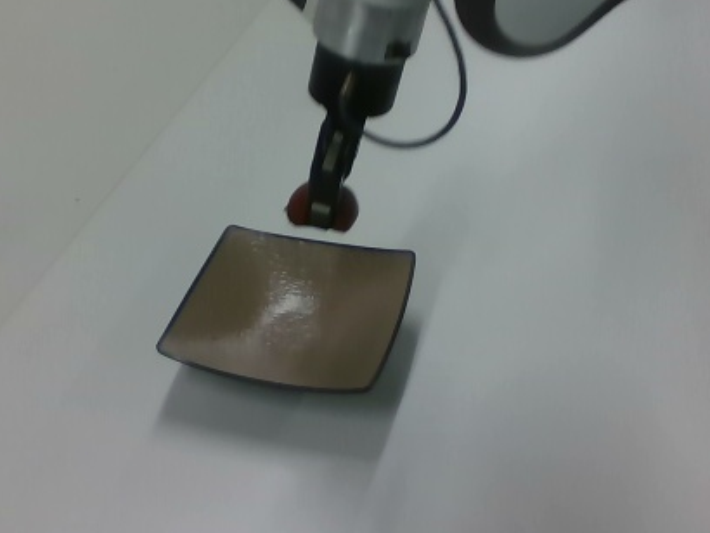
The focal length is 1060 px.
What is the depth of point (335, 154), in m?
0.861
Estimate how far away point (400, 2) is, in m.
0.800
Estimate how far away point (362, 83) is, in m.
0.842
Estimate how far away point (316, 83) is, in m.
0.865
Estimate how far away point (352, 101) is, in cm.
85.2
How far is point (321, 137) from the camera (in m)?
0.896
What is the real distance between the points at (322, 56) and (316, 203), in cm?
14.1
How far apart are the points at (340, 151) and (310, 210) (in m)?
0.080
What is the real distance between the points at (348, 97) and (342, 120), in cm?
2.1
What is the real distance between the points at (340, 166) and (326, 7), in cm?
12.8
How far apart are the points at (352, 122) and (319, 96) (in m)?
0.035
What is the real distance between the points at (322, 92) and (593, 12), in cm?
22.8
